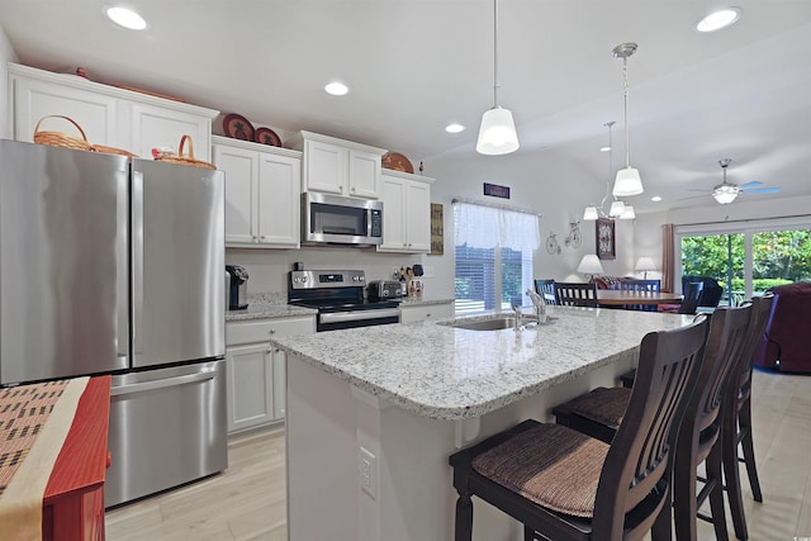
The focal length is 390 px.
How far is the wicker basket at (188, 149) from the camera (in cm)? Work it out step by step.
Edge pixels: (154, 157), (215, 167)
Actual size ≈ 34.7 cm
Apparent size = √((215 − 154)² + (167 − 157)²) = 62 px
Distance from the camera = focal length × actual size / apparent size = 390 × 34.7 / 62 = 218.3 cm
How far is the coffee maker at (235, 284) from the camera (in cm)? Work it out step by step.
Edge pixels: (236, 265), (239, 310)
Actual size ≈ 31.7 cm
Apparent size = √((239 − 236)² + (310 − 265)²) = 45 px
Distance from the camera = focal length × actual size / apparent size = 390 × 31.7 / 45 = 274.7 cm
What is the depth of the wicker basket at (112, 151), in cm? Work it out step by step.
Edge pixels: (89, 147), (135, 155)
Actual size ≈ 23.6 cm
Apparent size = √((135 − 89)² + (155 − 147)²) = 47 px
Distance from the camera = focal length × actual size / apparent size = 390 × 23.6 / 47 = 195.8 cm
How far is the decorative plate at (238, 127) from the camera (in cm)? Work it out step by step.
Edge pixels: (222, 127), (254, 127)
Actual size ≈ 25.4 cm
Apparent size = 254 − 222 = 32 px
Distance from the camera = focal length × actual size / apparent size = 390 × 25.4 / 32 = 309.6 cm
